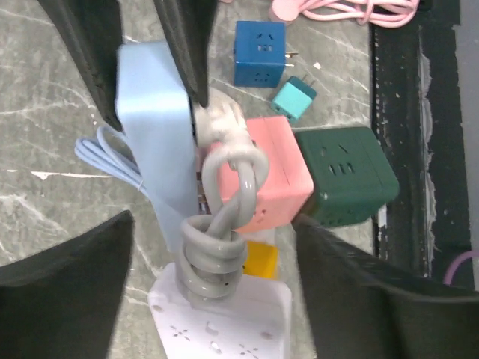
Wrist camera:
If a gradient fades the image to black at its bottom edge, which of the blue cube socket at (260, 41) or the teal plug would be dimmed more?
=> The teal plug.
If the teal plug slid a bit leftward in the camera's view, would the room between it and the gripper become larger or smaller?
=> Smaller.
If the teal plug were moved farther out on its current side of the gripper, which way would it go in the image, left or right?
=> Right.
